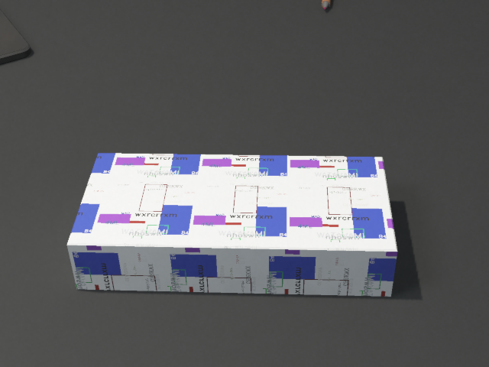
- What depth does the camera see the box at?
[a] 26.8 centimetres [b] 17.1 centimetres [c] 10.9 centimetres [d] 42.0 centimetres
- [d] 42.0 centimetres
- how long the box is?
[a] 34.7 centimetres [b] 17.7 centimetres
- [b] 17.7 centimetres
